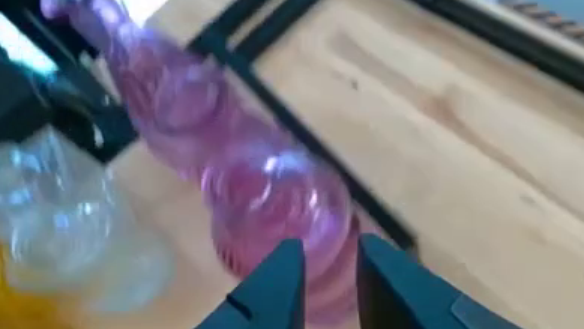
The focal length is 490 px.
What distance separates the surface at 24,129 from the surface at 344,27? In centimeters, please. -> About 35.5 cm.
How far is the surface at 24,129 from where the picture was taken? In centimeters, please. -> 30.5 cm from the camera.
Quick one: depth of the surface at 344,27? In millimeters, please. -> Close to 545 mm.
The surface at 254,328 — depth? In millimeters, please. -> Roughly 65 mm from the viewpoint.
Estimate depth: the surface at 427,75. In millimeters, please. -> The surface at 427,75 sits about 488 mm away.
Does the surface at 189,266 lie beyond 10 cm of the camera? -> yes
